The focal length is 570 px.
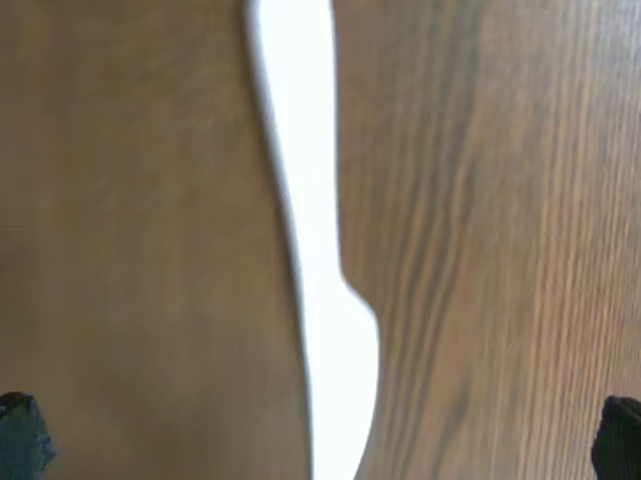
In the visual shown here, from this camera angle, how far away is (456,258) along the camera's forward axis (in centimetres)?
18.3

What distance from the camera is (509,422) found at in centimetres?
19.6

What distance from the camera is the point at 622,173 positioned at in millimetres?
174

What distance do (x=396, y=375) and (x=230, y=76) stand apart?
4.37 inches

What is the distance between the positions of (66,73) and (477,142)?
13.0 cm

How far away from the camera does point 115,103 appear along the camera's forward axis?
0.582ft

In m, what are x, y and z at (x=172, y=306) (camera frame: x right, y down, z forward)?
(-0.050, 0.022, 0.193)

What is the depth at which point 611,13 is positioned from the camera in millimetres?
163

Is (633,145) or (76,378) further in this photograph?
(76,378)

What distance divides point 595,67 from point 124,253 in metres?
0.158

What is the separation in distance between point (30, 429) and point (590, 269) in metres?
0.160

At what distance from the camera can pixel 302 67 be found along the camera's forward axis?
170 millimetres

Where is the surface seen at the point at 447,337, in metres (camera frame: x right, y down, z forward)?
(0.042, 0.032, 0.190)

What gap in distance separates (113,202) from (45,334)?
2.17 inches

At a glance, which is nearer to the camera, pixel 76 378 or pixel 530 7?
pixel 530 7

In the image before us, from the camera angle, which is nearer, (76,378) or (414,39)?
(414,39)

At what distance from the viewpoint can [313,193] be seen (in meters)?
0.179

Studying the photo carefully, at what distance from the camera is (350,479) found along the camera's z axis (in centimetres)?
20.5

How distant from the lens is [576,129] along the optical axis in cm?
17.1

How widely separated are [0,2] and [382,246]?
141 mm

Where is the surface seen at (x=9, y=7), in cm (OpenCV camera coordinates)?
(-9.7, -7.2, 17.2)
